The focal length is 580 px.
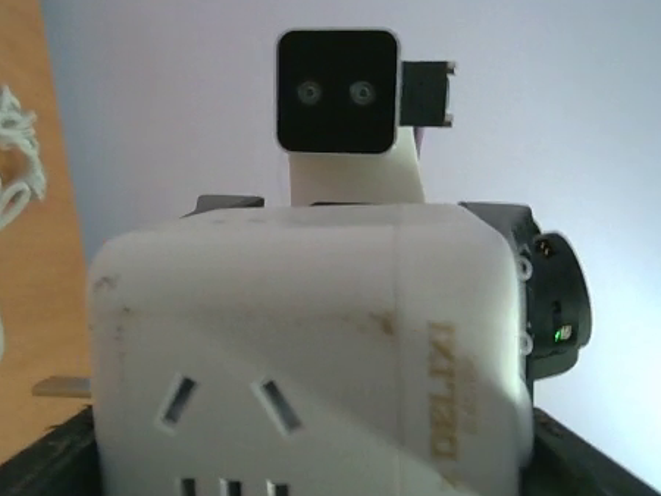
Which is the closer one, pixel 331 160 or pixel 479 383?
pixel 479 383

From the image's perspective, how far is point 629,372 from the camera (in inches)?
29.14

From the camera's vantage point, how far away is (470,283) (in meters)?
0.069

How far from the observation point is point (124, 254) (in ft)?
0.245

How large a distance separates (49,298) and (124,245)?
621mm

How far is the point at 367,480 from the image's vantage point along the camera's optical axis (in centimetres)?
7.2

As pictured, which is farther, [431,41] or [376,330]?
[431,41]

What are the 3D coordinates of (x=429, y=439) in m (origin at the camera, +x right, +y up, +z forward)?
(0.012, -0.023, 0.071)

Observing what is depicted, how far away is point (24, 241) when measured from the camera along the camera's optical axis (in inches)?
23.65

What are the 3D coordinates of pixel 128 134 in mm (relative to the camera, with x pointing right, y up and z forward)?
(-275, 155, 769)

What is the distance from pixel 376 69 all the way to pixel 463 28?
2.016ft

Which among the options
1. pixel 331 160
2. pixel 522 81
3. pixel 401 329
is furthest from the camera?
pixel 522 81

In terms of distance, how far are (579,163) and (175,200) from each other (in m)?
0.526

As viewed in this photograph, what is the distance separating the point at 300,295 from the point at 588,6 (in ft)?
2.618

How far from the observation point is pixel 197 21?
0.766 m

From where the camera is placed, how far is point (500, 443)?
2.77 inches

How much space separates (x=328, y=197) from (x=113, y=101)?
666 millimetres

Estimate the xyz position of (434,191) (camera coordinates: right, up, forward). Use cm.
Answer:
(13.3, 7.3, 74.6)

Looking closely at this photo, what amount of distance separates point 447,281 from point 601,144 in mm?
751

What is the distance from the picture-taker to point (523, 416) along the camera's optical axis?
0.073 meters

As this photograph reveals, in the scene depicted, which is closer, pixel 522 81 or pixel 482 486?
pixel 482 486

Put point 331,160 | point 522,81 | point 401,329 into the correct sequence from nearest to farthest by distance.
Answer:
point 401,329, point 331,160, point 522,81

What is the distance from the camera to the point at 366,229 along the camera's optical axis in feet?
0.241
